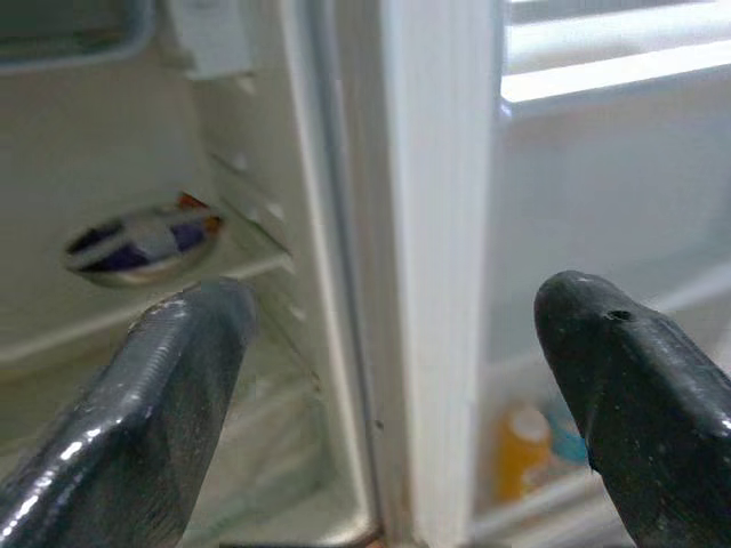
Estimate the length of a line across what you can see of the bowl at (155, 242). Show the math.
Real size ≈ 15.0 cm
Opposite edges: (75, 273), (224, 216)
Size in the image = √((224 - 75)² + (273 - 216)²) = 160 px
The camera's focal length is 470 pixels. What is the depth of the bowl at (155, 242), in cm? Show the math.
Depth = focal length × real size / size in the image = 470 × 15.0 / 160 = 44.1 cm
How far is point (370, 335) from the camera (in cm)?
41.2
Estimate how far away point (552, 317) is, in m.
0.095
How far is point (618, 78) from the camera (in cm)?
29.2
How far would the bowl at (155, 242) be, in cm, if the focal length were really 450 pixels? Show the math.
Depth = focal length × real size / size in the image = 450 × 15.0 / 160 = 42.2 cm
